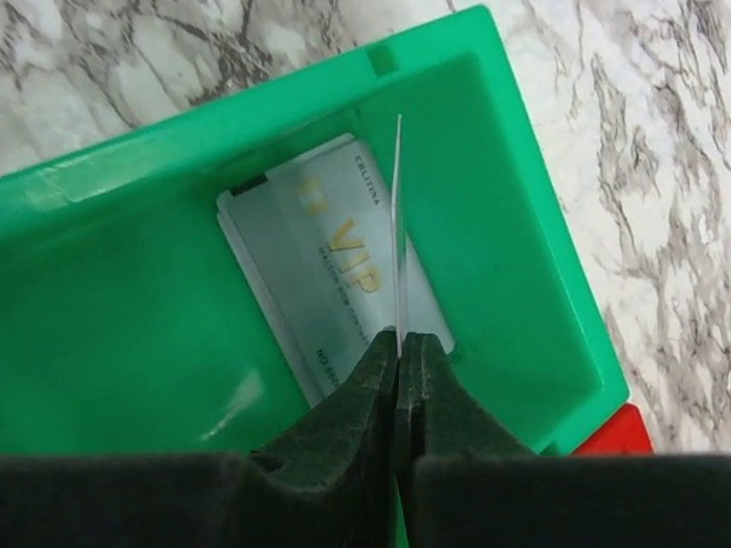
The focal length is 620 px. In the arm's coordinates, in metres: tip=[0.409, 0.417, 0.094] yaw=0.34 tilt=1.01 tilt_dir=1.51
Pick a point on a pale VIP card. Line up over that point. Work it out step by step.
Pale VIP card: at (307, 219)
Going straight down, the gripper lands at: (305, 325)
Error right in the image ~ 0.000 m
Error up in the image ~ 0.036 m
Image right, in the arm's axes = (cos(yaw), sin(yaw)) = (cos(0.34), sin(0.34)) = (0.943, 0.333)
Image up, in the arm's axes = (-sin(yaw), cos(yaw)) = (-0.333, 0.943)
Move = error right * image right + error up * image up = 0.000 * (0.943, 0.333) + 0.036 * (-0.333, 0.943) = (-0.012, 0.034) m
Goal = tip + move = (0.409, 0.417) + (-0.012, 0.034) = (0.397, 0.451) m
Distance to move = sqrt((-0.012)**2 + 0.034**2) = 0.036 m
Lined up to begin with (within 0.02 m)? 0.036 >= 0.02, so no
